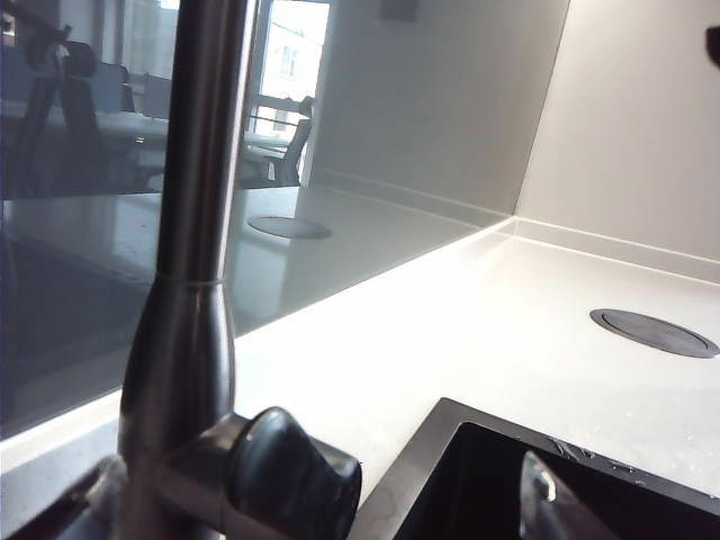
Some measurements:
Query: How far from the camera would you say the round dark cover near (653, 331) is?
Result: 0.704 m
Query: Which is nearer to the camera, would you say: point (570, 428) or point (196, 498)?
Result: Point (196, 498)
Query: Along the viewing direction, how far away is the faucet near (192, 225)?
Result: 0.173 m
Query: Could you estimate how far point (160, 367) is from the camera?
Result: 0.180 m
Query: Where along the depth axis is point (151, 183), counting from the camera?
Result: 0.276 m
